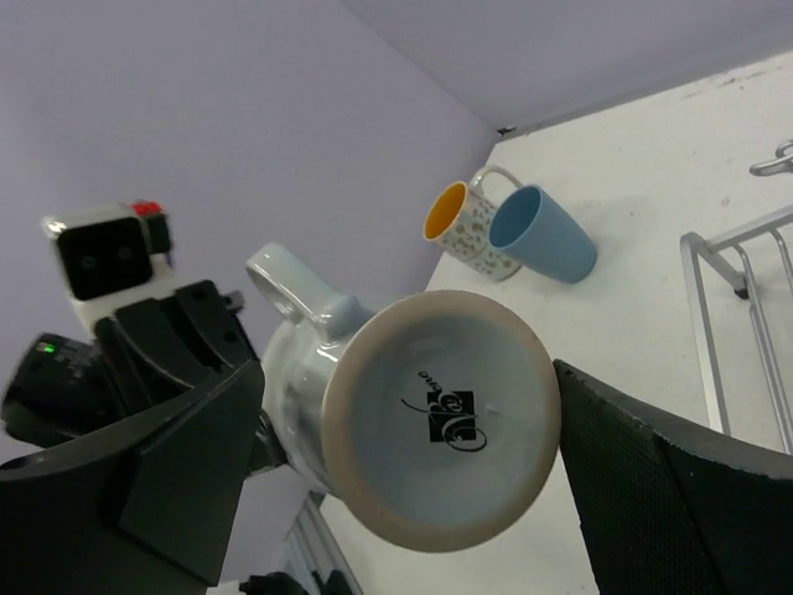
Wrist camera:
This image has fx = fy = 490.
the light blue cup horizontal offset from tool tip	Right by 4.9 in.
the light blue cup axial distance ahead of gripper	11.0 in.
